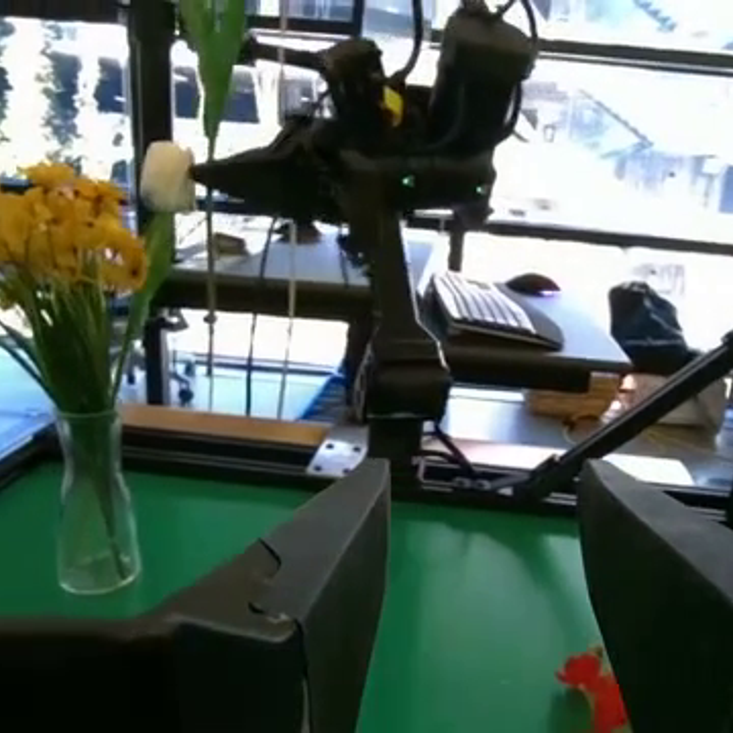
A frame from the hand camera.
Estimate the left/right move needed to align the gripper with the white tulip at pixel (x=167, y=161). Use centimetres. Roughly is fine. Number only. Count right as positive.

-18

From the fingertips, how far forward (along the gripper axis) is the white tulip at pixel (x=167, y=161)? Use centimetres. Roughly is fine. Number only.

34

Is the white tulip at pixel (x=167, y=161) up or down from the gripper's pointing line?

up

